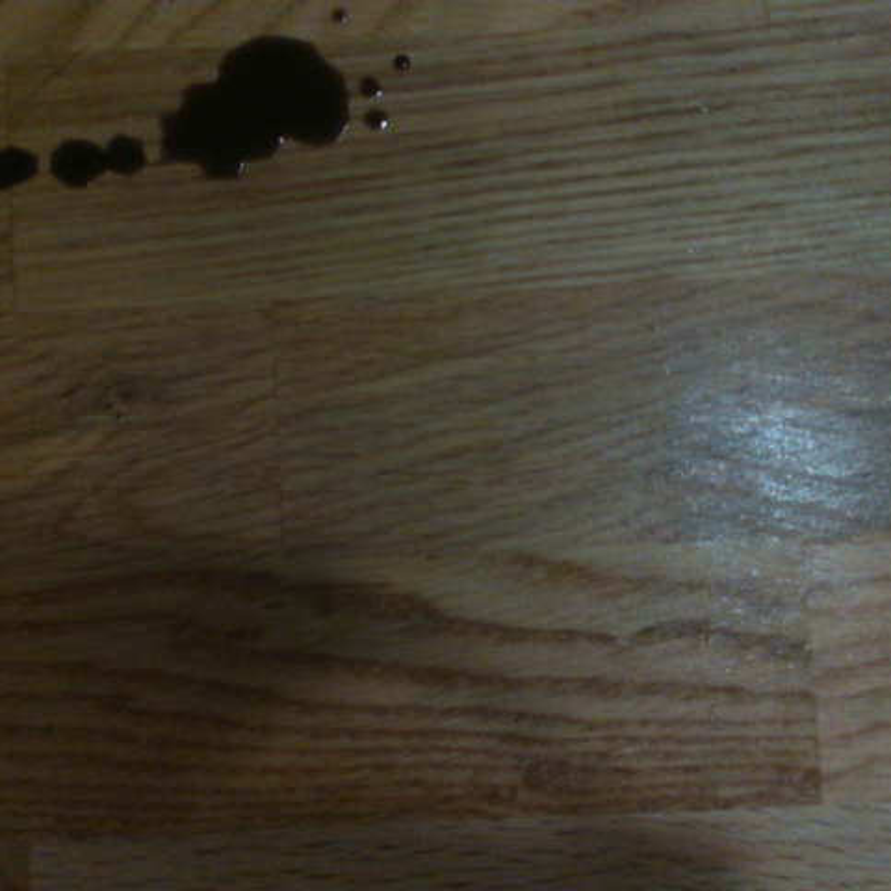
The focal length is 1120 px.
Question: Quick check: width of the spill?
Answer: 2.2 cm

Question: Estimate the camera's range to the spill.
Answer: 22.2 cm

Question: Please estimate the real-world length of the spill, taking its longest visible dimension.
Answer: 3.7 cm

